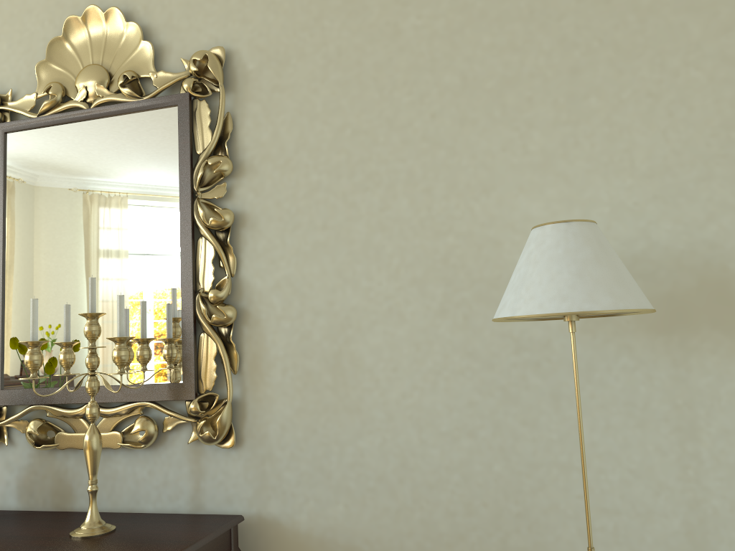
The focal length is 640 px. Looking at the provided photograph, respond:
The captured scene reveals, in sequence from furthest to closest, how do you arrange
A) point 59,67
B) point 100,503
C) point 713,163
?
1. point 59,67
2. point 100,503
3. point 713,163

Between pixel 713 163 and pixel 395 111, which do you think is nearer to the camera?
pixel 713 163

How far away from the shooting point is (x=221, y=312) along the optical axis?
2.13 metres

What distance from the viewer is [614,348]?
1817mm

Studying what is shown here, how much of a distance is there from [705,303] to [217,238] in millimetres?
1511

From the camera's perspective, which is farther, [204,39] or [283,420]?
[204,39]

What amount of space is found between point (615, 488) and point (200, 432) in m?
1.27

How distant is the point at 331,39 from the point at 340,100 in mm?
216

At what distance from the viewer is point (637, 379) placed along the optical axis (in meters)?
1.79

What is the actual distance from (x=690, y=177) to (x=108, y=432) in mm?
2009

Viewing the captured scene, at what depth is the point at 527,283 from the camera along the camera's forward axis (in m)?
1.48

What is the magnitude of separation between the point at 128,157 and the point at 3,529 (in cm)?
126

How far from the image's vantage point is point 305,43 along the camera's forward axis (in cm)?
216

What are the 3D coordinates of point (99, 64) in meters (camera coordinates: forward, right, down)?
(2.32, -0.98, -0.77)

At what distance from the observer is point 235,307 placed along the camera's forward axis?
83.9 inches

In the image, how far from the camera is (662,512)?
1.75 metres

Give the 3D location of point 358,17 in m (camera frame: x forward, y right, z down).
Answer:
(2.12, -0.03, -0.86)

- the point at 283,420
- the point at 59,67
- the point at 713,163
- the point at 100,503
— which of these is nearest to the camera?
the point at 713,163

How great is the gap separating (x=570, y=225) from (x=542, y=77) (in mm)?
660

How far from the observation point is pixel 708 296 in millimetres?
1768

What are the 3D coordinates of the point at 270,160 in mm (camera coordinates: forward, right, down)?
(2150, -328, -389)

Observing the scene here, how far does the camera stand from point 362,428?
1.98 metres

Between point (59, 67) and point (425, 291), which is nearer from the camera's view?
point (425, 291)
